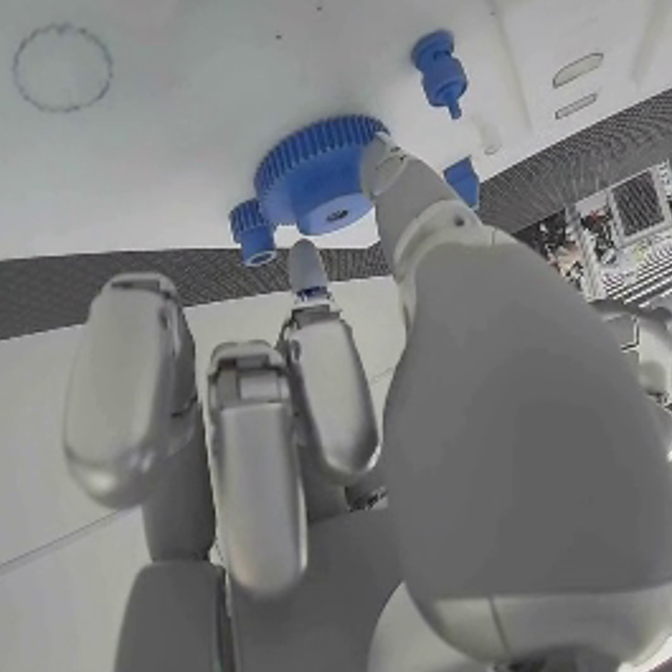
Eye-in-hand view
Prompt: Camera-to-pixel [145, 117] range?
A. 0.084 m B. 0.055 m
Response: A.

Prompt: Where along the depth axis is pixel [226, 181], counting from the camera?
A. 0.131 m B. 0.389 m C. 0.226 m
Response: A.

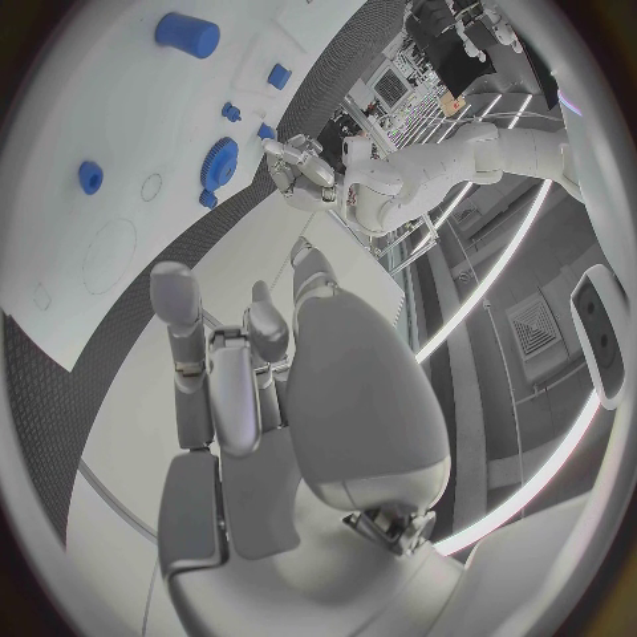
Prompt: Camera-to-pixel [457, 376] range?
A. 1.416 m B. 2.036 m
Response: B.

Prompt: Where along the depth axis is pixel [283, 250], counting from the camera?
A. 1.352 m B. 2.728 m
Response: A.

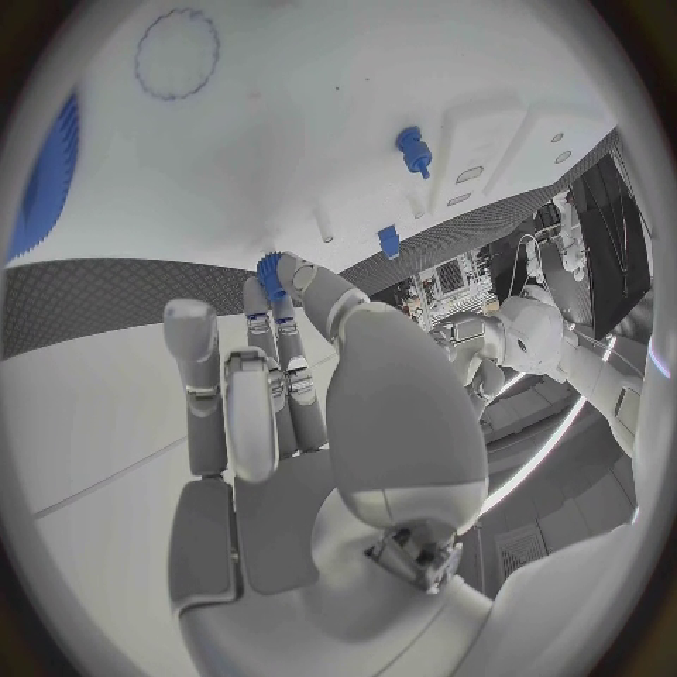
Prompt: Camera-to-pixel [356, 196] range?
A. 0.070 m B. 0.041 m C. 0.118 m
Response: C.

Prompt: Where along the depth axis is pixel [234, 186], counting from the camera?
A. 0.108 m B. 0.161 m C. 0.073 m D. 0.049 m
Response: C.

